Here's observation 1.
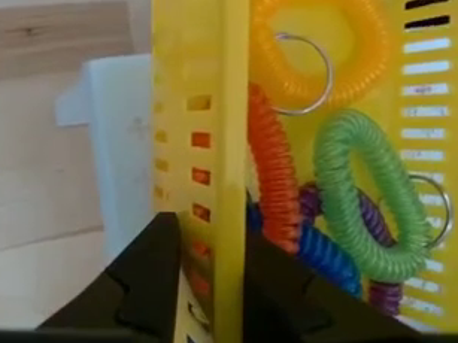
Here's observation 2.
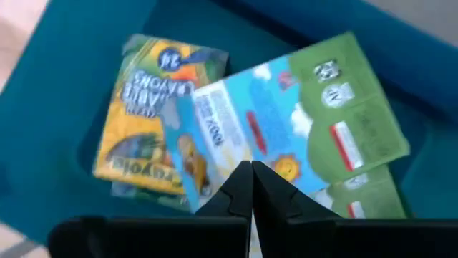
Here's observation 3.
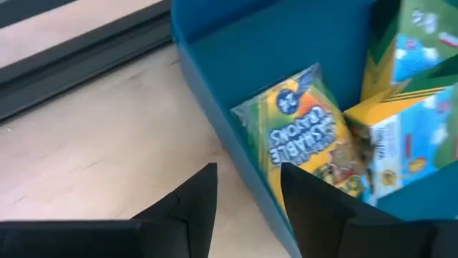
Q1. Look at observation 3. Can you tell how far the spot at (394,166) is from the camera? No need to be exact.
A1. approx. 160 mm

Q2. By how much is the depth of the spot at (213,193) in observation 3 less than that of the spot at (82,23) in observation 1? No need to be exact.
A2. 183 mm

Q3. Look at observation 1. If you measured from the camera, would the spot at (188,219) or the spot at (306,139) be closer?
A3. the spot at (188,219)

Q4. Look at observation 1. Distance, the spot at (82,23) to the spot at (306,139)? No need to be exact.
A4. approx. 171 mm

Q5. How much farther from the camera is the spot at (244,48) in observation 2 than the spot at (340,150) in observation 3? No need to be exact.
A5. 30 mm

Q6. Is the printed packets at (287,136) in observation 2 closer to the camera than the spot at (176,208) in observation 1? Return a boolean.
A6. false

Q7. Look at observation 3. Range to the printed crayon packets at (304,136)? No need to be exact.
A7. approx. 146 mm

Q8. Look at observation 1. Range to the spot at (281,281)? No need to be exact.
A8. approx. 75 mm

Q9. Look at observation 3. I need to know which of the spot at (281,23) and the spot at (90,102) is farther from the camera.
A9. the spot at (281,23)

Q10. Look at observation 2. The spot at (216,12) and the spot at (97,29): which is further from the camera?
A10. the spot at (216,12)

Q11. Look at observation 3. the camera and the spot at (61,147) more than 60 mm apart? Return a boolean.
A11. true

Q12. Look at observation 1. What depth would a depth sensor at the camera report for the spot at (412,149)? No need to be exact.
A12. approx. 193 mm

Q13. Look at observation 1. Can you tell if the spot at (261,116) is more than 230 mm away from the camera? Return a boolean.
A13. false

